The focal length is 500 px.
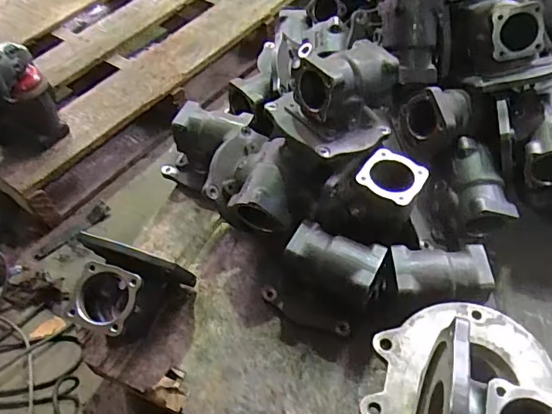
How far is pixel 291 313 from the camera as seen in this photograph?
71.7 centimetres

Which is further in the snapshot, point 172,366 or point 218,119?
point 218,119

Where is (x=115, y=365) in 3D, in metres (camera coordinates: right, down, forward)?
(-0.220, 0.217, 0.685)

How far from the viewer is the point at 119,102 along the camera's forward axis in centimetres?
108.9

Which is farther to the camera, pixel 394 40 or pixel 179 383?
pixel 394 40

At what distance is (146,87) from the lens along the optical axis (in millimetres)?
1117

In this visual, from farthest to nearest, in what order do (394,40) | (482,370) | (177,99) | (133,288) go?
(177,99)
(394,40)
(133,288)
(482,370)

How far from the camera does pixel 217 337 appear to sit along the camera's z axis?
0.712 meters

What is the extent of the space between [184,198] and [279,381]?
353 mm

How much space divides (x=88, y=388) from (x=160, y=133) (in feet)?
1.997

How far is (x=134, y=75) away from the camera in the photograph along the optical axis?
1.157 meters

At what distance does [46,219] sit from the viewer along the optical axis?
99.8cm

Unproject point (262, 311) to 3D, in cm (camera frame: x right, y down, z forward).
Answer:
(-1.9, 15.4, 73.5)

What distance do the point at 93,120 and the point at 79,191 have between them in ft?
0.502

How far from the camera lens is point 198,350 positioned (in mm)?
702

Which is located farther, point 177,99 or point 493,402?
point 177,99

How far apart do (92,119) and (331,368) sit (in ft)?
2.321

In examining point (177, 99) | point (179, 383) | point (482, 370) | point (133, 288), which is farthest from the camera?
point (177, 99)

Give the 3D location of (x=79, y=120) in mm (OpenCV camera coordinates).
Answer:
(-412, -182, 1049)

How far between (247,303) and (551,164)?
1.790ft

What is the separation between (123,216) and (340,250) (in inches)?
22.06

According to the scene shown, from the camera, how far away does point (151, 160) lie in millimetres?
1141

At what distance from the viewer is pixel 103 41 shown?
1.238m
